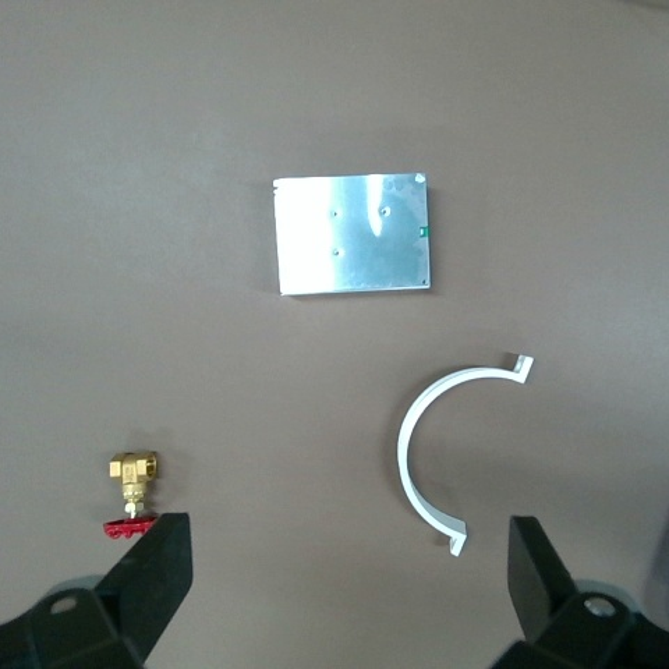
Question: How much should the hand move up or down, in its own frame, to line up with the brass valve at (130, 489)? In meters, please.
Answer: down by 0.103

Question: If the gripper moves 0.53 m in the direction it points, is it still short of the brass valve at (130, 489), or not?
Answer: no

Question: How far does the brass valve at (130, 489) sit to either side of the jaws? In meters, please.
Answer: left by 0.221

